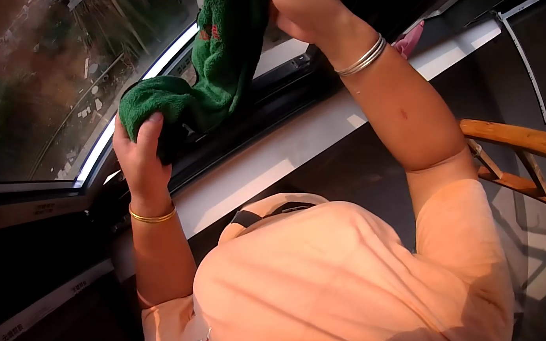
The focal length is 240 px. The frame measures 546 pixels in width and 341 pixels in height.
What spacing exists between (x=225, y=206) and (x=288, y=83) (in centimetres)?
28.2

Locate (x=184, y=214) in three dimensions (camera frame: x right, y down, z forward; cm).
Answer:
(-18.7, 9.2, 48.2)

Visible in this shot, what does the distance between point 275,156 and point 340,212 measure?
0.871ft

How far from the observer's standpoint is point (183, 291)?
30.0 centimetres

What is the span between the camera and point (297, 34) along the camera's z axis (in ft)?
0.732

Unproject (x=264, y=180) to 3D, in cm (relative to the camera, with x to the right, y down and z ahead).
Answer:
(-1.9, 2.0, 51.0)

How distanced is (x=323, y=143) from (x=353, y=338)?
0.427 m

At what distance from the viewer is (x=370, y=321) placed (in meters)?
0.159

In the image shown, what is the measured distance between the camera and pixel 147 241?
0.273 meters

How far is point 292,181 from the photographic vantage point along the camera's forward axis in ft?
7.778

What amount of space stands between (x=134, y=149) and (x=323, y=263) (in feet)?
0.744

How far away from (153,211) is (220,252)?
3.79 inches

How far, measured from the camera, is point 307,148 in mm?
525

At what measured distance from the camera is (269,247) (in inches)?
10.34

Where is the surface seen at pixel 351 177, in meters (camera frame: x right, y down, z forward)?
(0.784, 0.063, 2.335)

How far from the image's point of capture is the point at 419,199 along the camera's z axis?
26.3 cm

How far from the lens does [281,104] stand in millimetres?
469

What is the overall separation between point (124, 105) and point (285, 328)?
0.269 meters
